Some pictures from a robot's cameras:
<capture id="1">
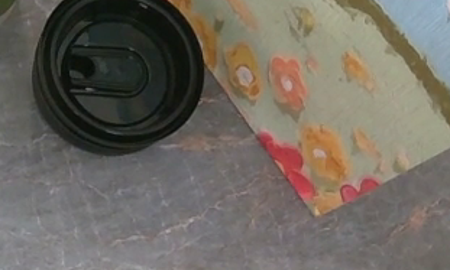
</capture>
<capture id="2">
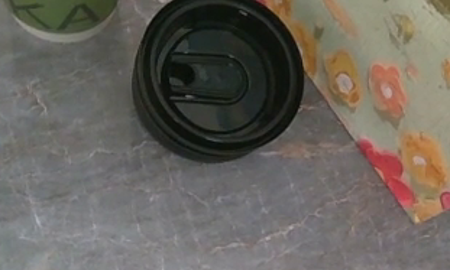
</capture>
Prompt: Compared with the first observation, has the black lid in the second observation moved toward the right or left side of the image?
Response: right

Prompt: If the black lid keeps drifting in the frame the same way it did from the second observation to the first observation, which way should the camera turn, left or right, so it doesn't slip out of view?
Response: left

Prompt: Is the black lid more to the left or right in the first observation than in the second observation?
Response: left

